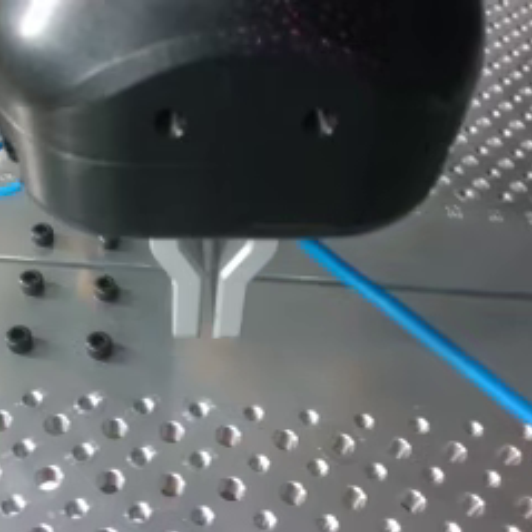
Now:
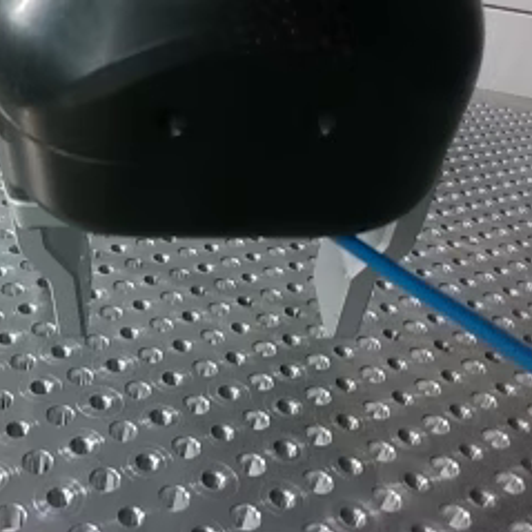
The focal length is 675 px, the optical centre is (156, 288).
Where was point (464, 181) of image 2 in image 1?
out of view
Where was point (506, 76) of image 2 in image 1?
out of view
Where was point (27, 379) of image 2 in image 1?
out of view
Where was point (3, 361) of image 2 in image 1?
out of view
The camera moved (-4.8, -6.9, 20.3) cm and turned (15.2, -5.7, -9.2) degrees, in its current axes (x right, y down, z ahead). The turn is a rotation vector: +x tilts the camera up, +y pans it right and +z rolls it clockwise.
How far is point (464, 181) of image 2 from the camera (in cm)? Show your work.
Match in image 1: out of view, so can't triangulate
Depth ≈ 43.8 cm
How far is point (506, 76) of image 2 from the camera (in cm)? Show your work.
Match in image 1: out of view, so can't triangulate
Depth ≈ 105.6 cm
